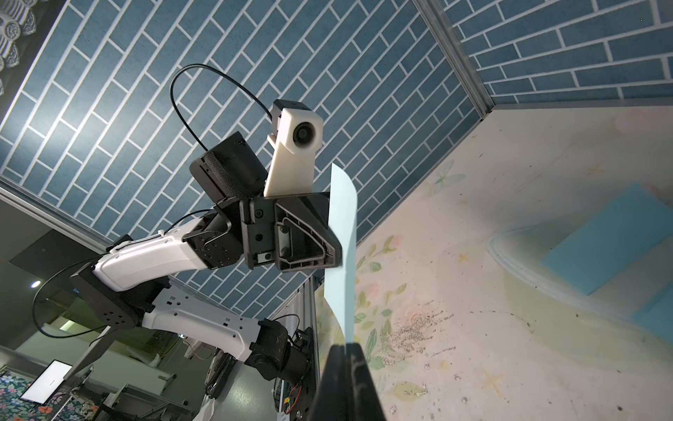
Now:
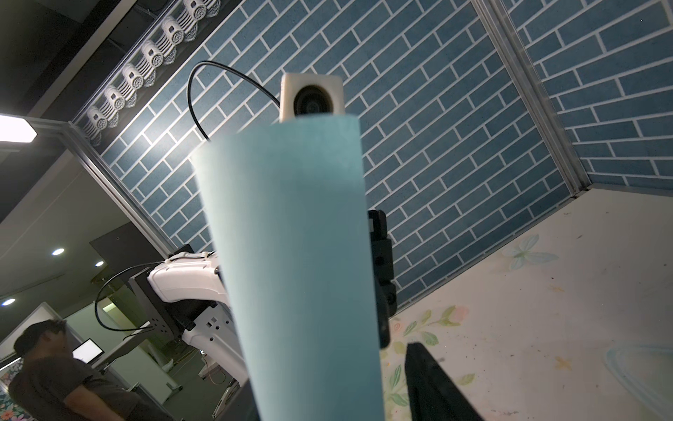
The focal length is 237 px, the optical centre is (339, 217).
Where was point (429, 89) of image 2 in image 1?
[342, 30]
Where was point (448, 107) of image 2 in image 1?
[363, 48]
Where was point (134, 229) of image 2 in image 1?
[59, 236]
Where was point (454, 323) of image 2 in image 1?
[393, 249]
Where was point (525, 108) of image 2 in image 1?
[434, 39]
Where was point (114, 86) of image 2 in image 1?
out of view
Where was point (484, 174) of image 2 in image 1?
[406, 112]
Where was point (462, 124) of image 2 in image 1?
[379, 65]
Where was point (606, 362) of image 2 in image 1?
[489, 248]
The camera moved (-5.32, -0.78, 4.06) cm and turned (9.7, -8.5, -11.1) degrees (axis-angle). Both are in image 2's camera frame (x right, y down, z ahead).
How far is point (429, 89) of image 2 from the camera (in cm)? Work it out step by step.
Same point in image 1: (342, 30)
Lens distortion: small, but non-square pixels can throw off triangulation
Estimated depth ≈ 57.9 cm
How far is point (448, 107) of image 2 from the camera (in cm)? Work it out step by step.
Same point in image 1: (363, 48)
Lens distortion: small, but non-square pixels can throw off triangulation
Estimated depth ≈ 58.8 cm
